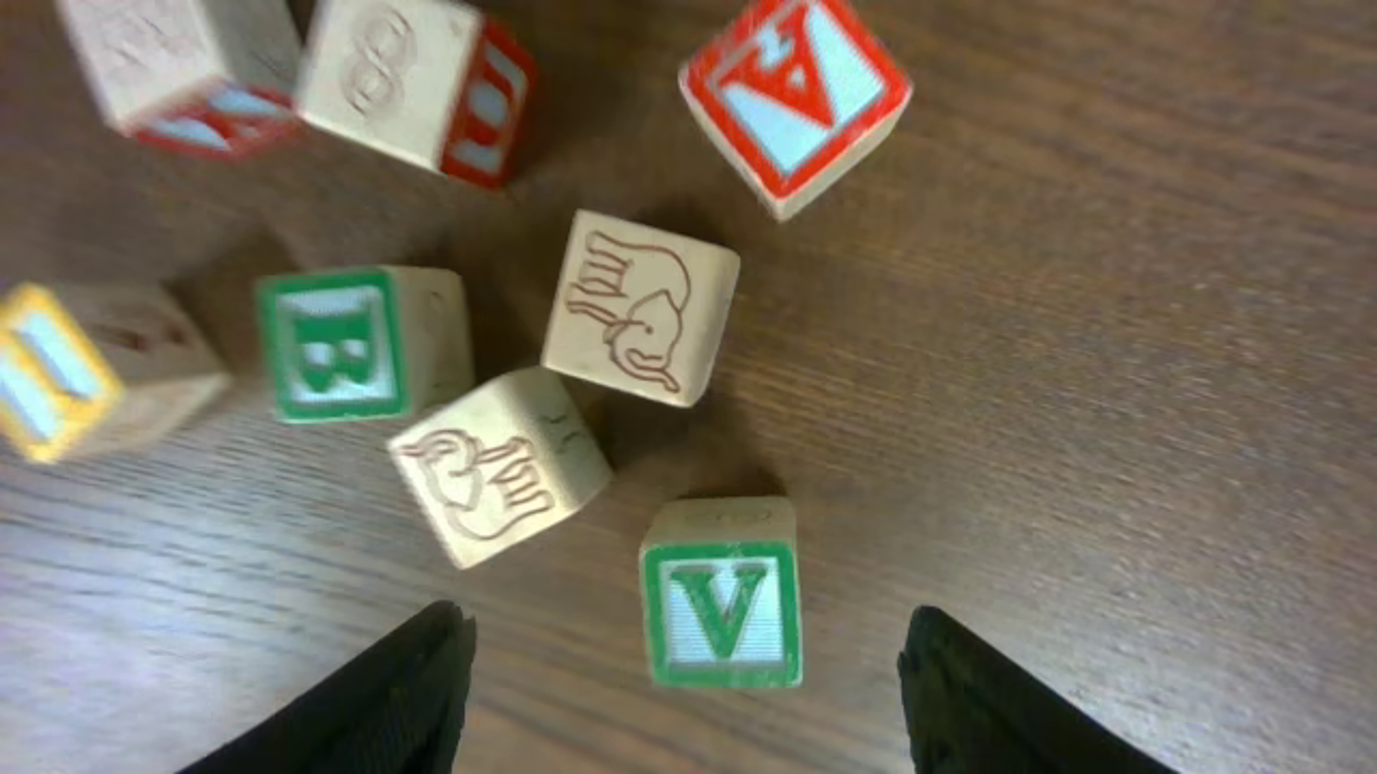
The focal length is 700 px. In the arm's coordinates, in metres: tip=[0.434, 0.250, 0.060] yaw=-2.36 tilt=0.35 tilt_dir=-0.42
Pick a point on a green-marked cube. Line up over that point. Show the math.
Green-marked cube: pixel (719, 562)
Where the gripper would land: (709, 546)
Error right in the picture: about 0.001 m
Error up in the picture: about -0.003 m
Picture right, in the arm's axes = (cos(yaw), sin(yaw)) = (cos(-2.36), sin(-2.36)) = (-0.710, -0.704)
Picture up, in the arm's axes = (-sin(yaw), cos(yaw)) = (0.704, -0.710)
Move = error right * picture right + error up * picture up = 0.001 * (-0.710, -0.704) + (-0.003) * (0.704, -0.710) = (-0.003, 0.001) m
Goal = tip + move = (0.434, 0.250) + (-0.003, 0.001) = (0.431, 0.251) m
Distance to move = sqrt((-0.003)^2 + 0.001^2) = 0.003 m
Lined up to begin with (within 0.02 m)? 0.003 < 0.02, so yes
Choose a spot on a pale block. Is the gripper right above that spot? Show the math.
Pale block: pixel (648, 280)
Where the gripper would land: (709, 546)
Error right in the picture: about -0.012 m
Error up in the picture: about 0.050 m
Picture right, in the arm's axes = (cos(yaw), sin(yaw)) = (cos(-2.36), sin(-2.36)) = (-0.710, -0.704)
Picture up, in the arm's axes = (-sin(yaw), cos(yaw)) = (0.704, -0.710)
Move = error right * picture right + error up * picture up = -0.012 * (-0.710, -0.704) + 0.050 * (0.704, -0.710) = (0.044, -0.027) m
Goal = tip + move = (0.434, 0.250) + (0.044, -0.027) = (0.478, 0.223) m
Distance to move = sqrt(0.044^2 + (-0.027)^2) = 0.052 m
Lined up (within 0.02 m)? 0.052 >= 0.02, so no
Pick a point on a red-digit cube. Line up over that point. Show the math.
Red-digit cube: pixel (797, 87)
Where the gripper would land: (709, 546)
Error right in the picture: about 0.014 m
Error up in the picture: about 0.083 m
Picture right, in the arm's axes = (cos(yaw), sin(yaw)) = (cos(-2.36), sin(-2.36)) = (-0.710, -0.704)
Picture up, in the arm's axes = (-sin(yaw), cos(yaw)) = (0.704, -0.710)
Move = error right * picture right + error up * picture up = 0.014 * (-0.710, -0.704) + 0.083 * (0.704, -0.710) = (0.048, -0.069) m
Goal = tip + move = (0.434, 0.250) + (0.048, -0.069) = (0.482, 0.181) m
Distance to move = sqrt(0.048^2 + (-0.069)^2) = 0.084 m
Lined up to begin with (within 0.02 m)? 0.084 >= 0.02, so no
